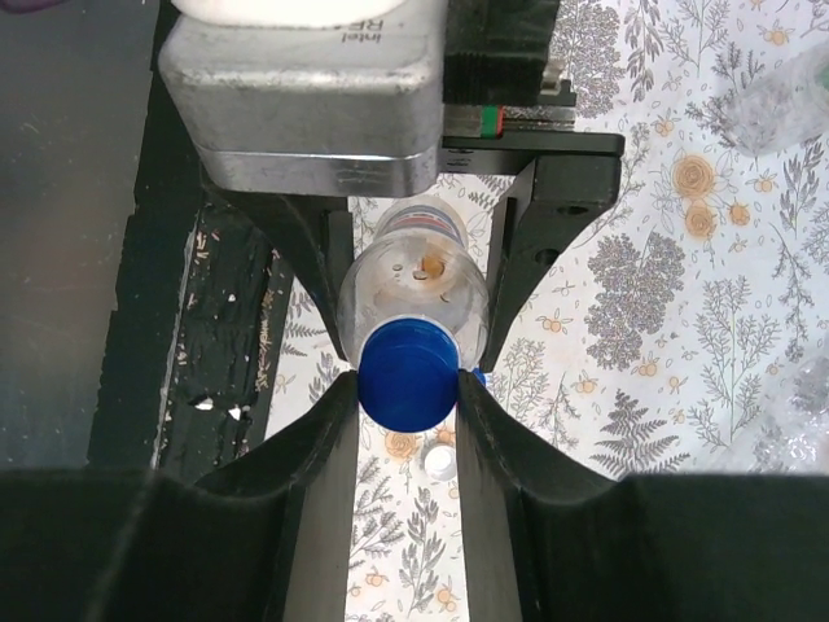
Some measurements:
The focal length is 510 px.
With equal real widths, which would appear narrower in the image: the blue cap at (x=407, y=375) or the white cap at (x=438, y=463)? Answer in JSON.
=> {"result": "the white cap"}
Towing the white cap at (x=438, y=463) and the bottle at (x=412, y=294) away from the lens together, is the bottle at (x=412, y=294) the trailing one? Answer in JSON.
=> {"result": "yes"}
